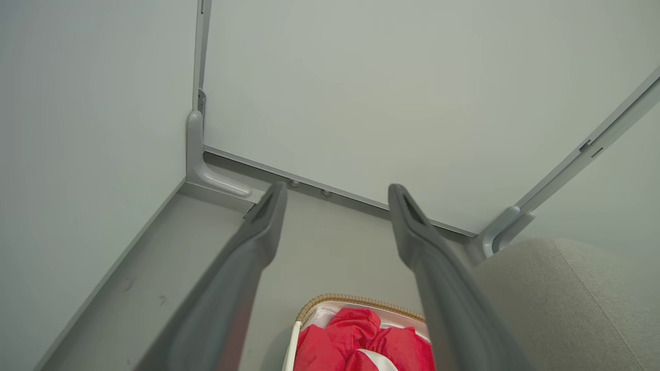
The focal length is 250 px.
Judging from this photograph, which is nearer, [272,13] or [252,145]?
[272,13]

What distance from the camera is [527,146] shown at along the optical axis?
0.650 meters

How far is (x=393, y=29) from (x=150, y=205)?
589mm

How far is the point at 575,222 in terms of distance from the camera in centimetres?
80.0

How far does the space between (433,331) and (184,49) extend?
1.615ft

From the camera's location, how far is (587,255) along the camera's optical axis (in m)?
0.470

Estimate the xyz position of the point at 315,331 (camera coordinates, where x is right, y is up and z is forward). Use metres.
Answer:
(-0.023, -0.245, 0.391)

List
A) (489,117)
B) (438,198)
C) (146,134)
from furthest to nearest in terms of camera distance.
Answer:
1. (438,198)
2. (489,117)
3. (146,134)

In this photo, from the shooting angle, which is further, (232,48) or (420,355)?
(232,48)

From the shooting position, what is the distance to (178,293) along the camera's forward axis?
48.1 cm

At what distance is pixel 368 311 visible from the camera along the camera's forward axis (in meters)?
0.430

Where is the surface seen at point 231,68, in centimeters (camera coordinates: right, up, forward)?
(-22.3, 24.6, 56.2)

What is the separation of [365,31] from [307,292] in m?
0.583

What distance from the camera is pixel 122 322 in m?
0.414

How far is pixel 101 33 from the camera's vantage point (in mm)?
237

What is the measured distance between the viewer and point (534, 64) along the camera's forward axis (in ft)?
1.726

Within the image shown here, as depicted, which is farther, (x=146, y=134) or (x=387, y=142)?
(x=387, y=142)

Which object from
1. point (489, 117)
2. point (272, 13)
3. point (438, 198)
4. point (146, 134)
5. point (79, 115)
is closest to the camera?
point (79, 115)

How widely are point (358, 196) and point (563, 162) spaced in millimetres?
583

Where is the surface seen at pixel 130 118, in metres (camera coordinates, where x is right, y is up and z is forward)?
(-0.269, 0.078, 0.327)

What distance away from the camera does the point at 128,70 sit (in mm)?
293

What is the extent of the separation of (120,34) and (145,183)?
24.7 centimetres

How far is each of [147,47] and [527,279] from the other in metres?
0.753
